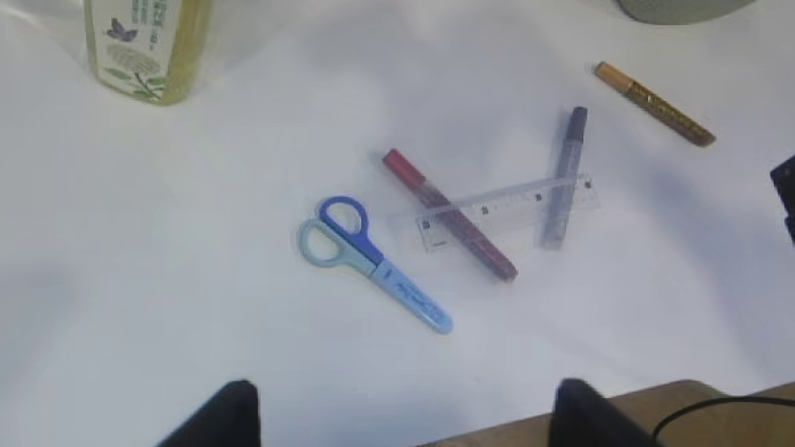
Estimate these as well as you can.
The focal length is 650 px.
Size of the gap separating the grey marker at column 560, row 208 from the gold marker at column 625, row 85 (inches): 1.9 inches
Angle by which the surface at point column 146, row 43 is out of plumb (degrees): 0°
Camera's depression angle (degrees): 62°
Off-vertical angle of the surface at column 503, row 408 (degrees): 90°
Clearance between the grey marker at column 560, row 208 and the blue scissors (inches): 4.1 inches
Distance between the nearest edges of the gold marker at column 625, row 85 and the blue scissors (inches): 10.2 inches
